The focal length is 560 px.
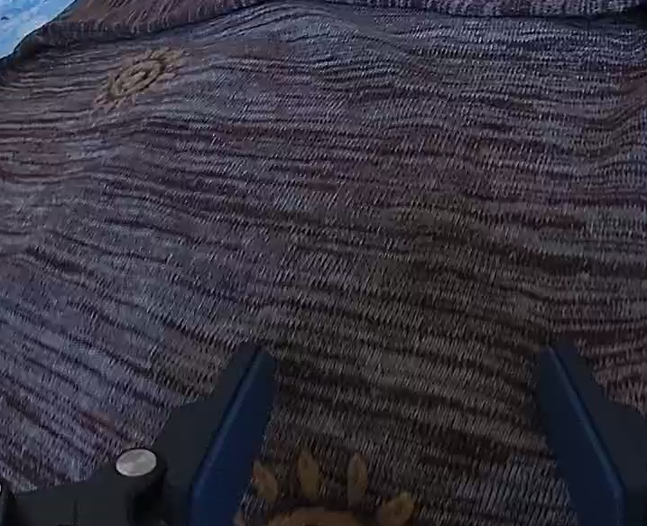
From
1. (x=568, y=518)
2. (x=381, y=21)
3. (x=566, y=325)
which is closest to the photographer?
(x=568, y=518)

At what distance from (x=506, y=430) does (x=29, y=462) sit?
5.13 inches

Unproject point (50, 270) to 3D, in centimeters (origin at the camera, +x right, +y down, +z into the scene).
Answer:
(-9.6, 0.4, 17.7)

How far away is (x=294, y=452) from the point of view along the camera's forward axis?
0.398 ft

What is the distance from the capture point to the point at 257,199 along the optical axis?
17.0 centimetres

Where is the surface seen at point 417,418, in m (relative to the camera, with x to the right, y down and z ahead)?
(0.020, 0.035, 0.118)

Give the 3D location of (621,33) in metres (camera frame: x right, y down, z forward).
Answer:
(0.106, -0.082, 0.166)

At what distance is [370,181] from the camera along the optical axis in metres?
0.161

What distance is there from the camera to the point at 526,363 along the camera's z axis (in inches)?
4.62

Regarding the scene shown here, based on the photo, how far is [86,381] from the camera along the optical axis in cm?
14.9

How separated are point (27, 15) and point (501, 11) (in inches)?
15.85

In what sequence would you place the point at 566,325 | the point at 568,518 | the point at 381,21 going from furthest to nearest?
the point at 381,21 → the point at 566,325 → the point at 568,518

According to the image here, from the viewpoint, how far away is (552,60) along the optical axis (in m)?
0.171

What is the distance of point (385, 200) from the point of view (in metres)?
0.155

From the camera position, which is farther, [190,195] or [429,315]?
[190,195]

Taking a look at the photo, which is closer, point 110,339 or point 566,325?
point 566,325

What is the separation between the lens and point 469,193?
14.8 centimetres

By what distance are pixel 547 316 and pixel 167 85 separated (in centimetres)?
18.6

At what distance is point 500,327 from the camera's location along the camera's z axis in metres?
0.124

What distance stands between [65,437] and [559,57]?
0.200 meters

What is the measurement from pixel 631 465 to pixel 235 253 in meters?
0.119

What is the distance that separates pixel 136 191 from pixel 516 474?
150 mm
